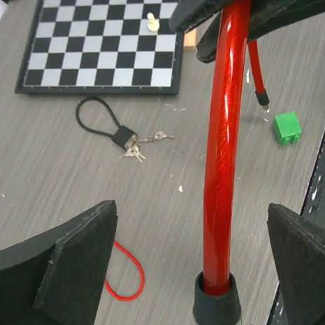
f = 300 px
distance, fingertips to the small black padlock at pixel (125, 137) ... 15.5 inches
